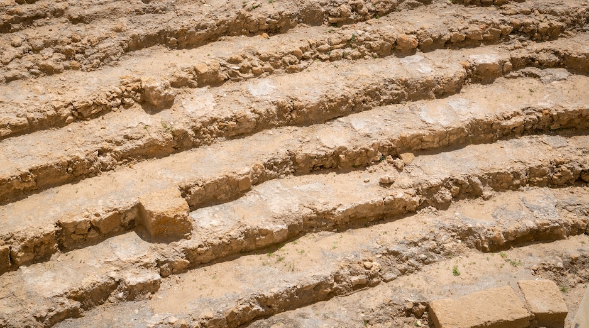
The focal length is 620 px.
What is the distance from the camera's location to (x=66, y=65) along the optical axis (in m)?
8.19

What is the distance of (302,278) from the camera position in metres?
7.48

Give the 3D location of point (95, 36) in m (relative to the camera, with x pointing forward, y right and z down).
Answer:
(8.35, -2.66, -1.71)

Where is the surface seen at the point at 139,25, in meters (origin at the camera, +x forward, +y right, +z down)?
(8.64, -2.14, -1.92)

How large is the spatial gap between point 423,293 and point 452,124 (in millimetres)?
2522

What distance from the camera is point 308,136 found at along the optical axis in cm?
856

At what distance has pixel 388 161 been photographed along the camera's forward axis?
28.2 ft

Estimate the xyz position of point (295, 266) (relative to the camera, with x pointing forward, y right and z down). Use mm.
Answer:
(7624, 8, 1259)

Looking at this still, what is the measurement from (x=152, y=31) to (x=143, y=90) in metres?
0.97

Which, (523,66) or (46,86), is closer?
(46,86)

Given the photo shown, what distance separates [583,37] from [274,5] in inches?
198

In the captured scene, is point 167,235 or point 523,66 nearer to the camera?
point 167,235

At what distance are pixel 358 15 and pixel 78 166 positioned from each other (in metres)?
4.75

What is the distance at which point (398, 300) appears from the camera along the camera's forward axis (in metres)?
7.67

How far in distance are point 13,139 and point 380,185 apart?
4.68 meters

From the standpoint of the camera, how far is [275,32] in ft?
30.5

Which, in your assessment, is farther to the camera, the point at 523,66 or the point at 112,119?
the point at 523,66

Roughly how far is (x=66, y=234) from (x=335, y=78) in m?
4.22

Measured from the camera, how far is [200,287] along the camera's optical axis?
24.0 feet

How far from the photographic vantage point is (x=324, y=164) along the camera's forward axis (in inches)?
334

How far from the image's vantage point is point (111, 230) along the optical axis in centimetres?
740
